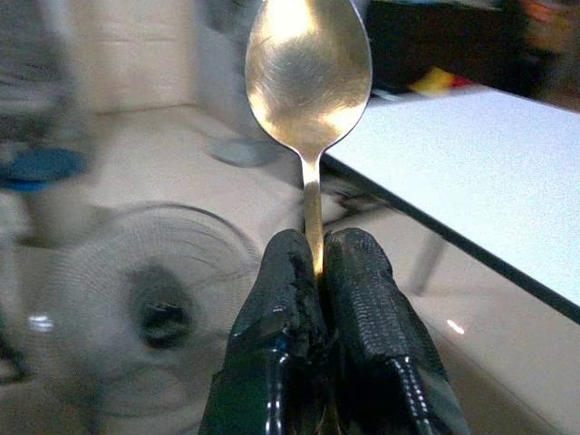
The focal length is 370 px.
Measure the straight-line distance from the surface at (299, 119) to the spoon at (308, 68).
0.7in
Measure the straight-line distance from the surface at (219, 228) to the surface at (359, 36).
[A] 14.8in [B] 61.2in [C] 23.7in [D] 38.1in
C
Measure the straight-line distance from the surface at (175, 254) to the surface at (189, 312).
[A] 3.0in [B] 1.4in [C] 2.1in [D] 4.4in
D
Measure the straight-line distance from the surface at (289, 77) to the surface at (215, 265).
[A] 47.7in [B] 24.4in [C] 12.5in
B
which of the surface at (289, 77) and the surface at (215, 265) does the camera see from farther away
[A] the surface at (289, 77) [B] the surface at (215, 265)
B
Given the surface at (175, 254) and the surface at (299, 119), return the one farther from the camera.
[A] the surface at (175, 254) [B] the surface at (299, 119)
A
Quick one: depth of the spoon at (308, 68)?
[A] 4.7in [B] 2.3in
A
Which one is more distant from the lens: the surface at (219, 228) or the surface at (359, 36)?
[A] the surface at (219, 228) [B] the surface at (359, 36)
A
